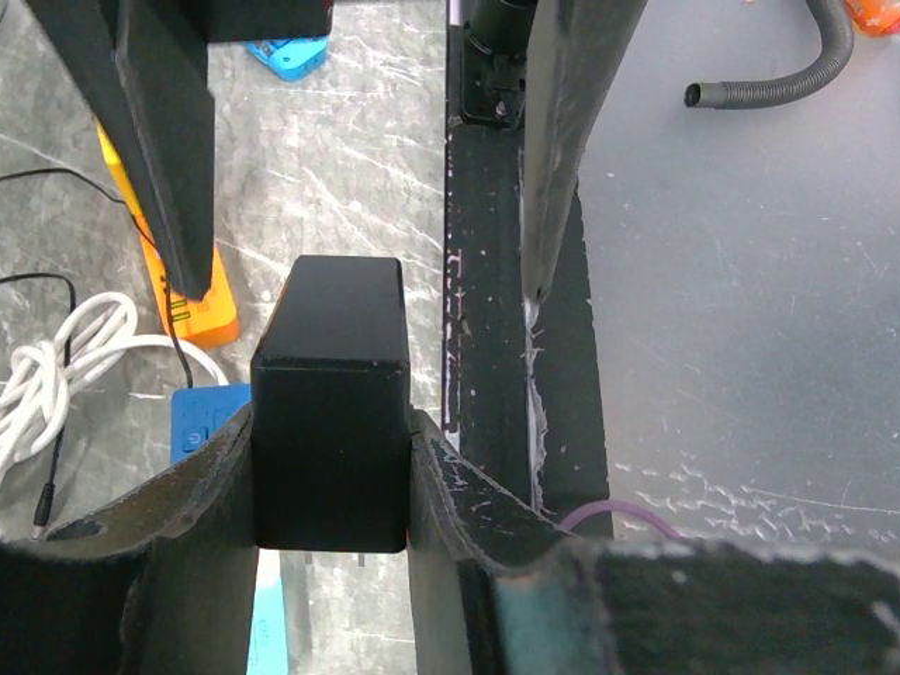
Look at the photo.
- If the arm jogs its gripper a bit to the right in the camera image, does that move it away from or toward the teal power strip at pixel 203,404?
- Away from.
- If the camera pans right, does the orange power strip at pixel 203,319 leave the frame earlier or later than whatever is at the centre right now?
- Earlier.
